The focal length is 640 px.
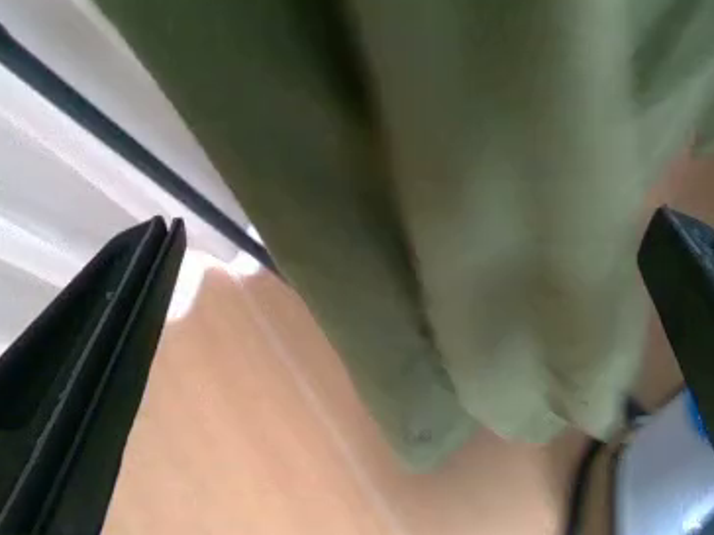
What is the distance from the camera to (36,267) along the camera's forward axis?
3.522 feet

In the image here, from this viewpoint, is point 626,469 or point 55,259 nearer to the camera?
point 626,469

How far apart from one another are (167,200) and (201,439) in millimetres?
454

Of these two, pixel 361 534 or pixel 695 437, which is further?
pixel 361 534

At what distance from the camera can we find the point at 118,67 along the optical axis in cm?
87.9

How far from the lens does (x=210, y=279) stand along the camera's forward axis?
1312 millimetres

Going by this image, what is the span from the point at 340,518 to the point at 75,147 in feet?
2.350

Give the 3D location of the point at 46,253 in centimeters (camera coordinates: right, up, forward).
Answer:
(-49.2, 2.2, 102.0)

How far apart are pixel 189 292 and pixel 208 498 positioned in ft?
1.318

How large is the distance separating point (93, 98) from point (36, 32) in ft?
0.388

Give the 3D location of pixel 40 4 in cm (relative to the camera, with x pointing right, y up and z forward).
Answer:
(-37.4, 31.1, 75.7)

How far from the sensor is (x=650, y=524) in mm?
696

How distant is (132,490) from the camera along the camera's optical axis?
1.223m

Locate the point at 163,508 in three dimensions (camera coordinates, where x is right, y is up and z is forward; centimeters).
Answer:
(-35.6, -44.5, 118.9)

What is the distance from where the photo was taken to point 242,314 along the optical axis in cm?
126.2

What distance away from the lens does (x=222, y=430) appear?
119.6cm

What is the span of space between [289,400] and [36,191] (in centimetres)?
54.4

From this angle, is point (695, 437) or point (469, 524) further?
point (469, 524)

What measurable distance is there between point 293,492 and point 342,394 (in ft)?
0.611

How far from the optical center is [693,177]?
3.342 feet

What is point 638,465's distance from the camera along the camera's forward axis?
71.9 cm
